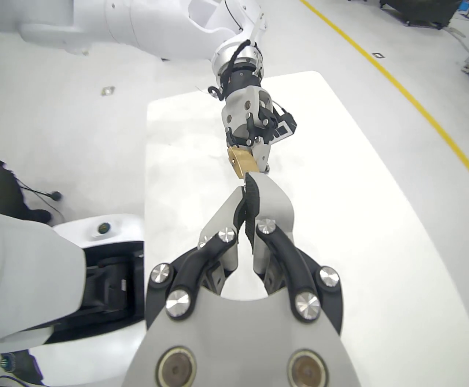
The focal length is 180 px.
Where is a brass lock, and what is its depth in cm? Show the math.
Pixel: (242, 160)
Endpoints: (232, 164), (252, 155)
Apparent size = sqrt((252 - 232)^2 + (164 - 155)^2) = 22 px
Physical size: about 2.9 cm
Distance = focal length * physical size / apparent size = 180 * 2.9 / 22 = 23.7 cm
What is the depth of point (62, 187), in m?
1.340
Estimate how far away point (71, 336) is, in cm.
51.2
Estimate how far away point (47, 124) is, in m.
1.701
